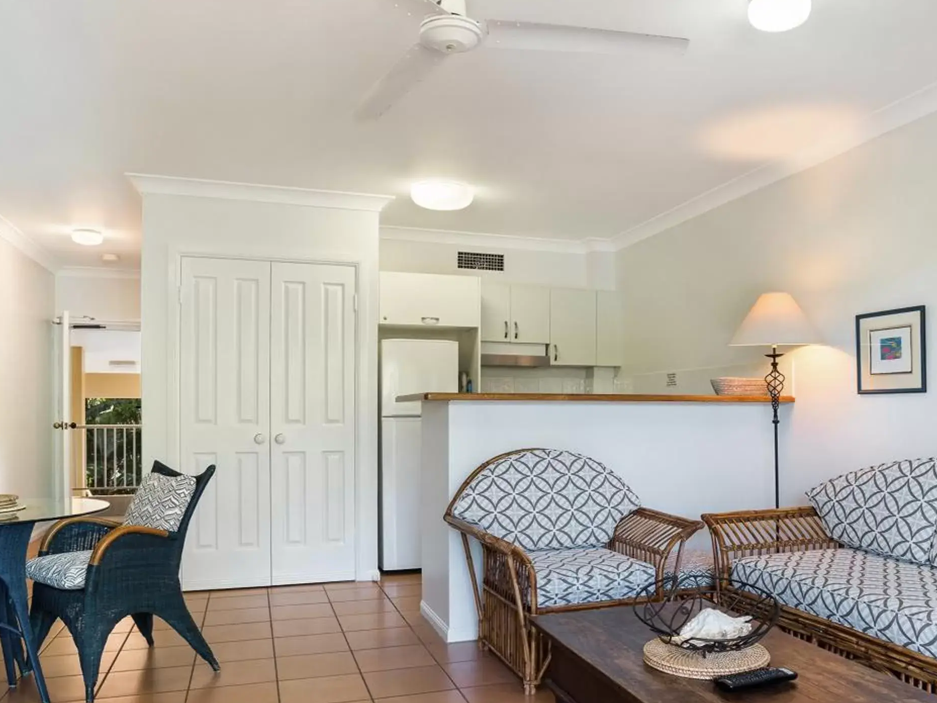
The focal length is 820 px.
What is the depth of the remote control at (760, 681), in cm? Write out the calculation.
Edge pixels: (716, 687), (794, 671)
True span across the line of sight ≈ 20.2 cm
Span in pixels = √((794 − 716)² + (687 − 671)²) = 80 px
Depth = focal length × true span ÷ span in pixels = 820 × 20.2 ÷ 80 = 207.1 cm
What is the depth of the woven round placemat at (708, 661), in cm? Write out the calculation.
Edge pixels: (643, 656), (769, 663)
True span across the line of sight ≈ 33.9 cm
Span in pixels = √((769 − 643)² + (663 − 656)²) = 126 px
Depth = focal length × true span ÷ span in pixels = 820 × 33.9 ÷ 126 = 220.6 cm
